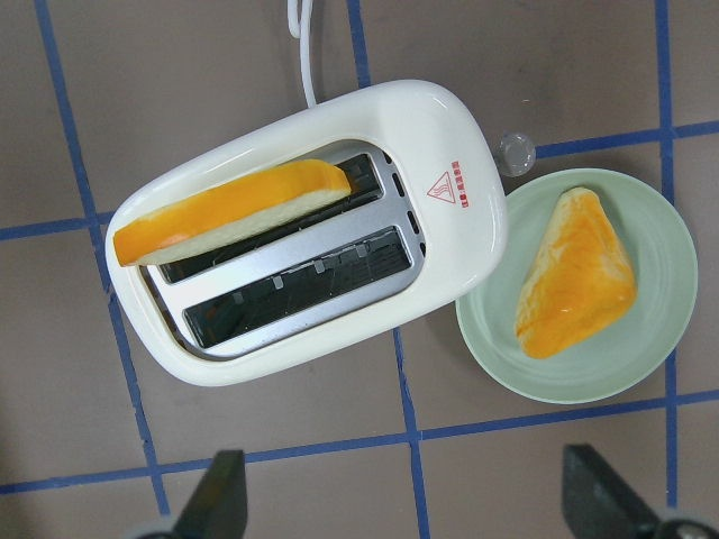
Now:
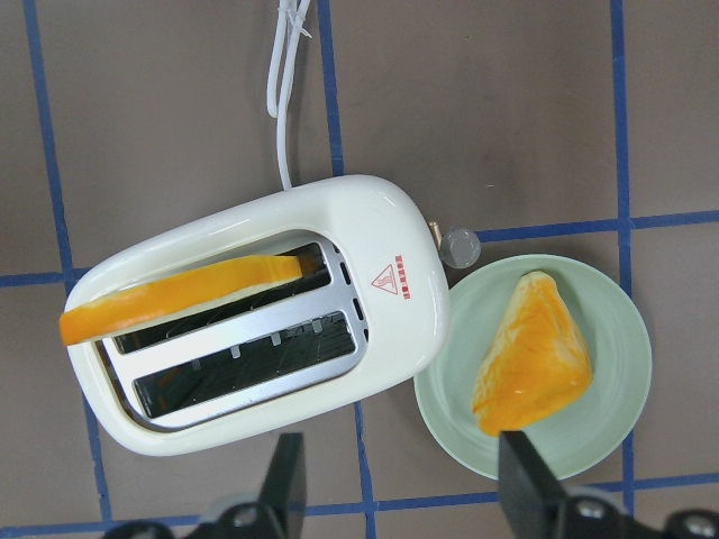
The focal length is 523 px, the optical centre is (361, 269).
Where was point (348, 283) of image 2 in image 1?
[402, 195]
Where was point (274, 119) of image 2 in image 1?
[296, 39]
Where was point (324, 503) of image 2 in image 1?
[368, 435]
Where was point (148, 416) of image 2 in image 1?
[201, 346]
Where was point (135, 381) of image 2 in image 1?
[185, 311]
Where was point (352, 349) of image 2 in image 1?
[407, 265]
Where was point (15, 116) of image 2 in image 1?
[21, 54]
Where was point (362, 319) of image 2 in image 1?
[418, 232]
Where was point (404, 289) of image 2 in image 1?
[463, 197]
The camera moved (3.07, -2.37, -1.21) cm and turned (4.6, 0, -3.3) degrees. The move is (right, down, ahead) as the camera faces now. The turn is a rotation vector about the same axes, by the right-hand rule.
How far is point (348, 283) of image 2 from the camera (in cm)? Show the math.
In image 1: (402, 195)
Lens distortion: small
Corrected for the turn = (402, 195) rotated by (-4.6, 0, 3.3) degrees = (405, 240)
Shift in x = 405 − 348 = 57 px
Pixels from centre = 405 − 361 = 44 px
Depth = (focal length × move right − pixels from centre × move ahead) ÷ shift = (523 × 3.07 − 44 × (-1.21)) ÷ 57 = (1605.61 − (-53.24)) ÷ 57 = 1658.85 ÷ 57 = 29.1 cm
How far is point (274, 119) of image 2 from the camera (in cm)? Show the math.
In image 1: (296, 39)
Lens distortion: small
Corrected for the turn = (296, 39) rotated by (-4.6, 0, 3.3) degrees = (310, 84)
Shift in x = 310 − 274 = 36 px
Pixels from centre = 310 − 361 = -51 px
Depth = (focal length × move right − pixels from centre × move ahead) ÷ shift = (523 × 3.07 − (-51) × (-1.21)) ÷ 36 = (1605.61 − 61.71) ÷ 36 = 1543.9 ÷ 36 = 42.9 cm
